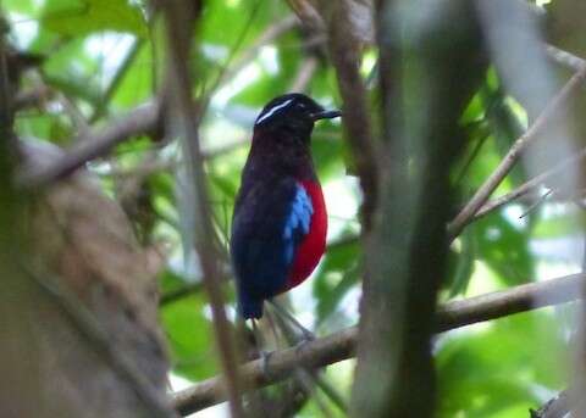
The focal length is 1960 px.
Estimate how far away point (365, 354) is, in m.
0.530
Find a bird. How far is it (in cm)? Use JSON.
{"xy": [278, 205], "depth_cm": 117.4}
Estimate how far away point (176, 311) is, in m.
1.077
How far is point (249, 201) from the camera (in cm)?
116.3
